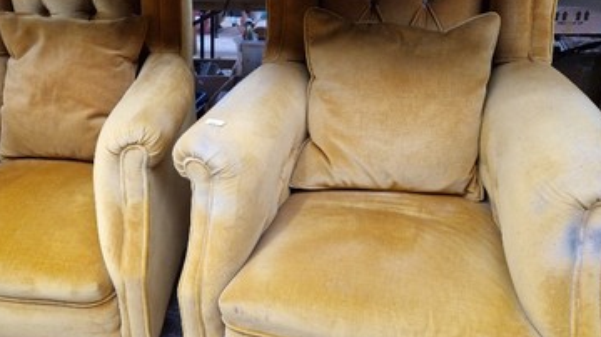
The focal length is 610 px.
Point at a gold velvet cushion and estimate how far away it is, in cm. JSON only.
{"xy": [394, 105], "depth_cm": 132.9}
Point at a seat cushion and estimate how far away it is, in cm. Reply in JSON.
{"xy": [391, 287], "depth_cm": 106.0}
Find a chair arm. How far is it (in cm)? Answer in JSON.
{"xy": [560, 222], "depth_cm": 95.7}
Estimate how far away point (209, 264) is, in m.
1.111
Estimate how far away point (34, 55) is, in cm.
150.9
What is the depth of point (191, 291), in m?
1.121
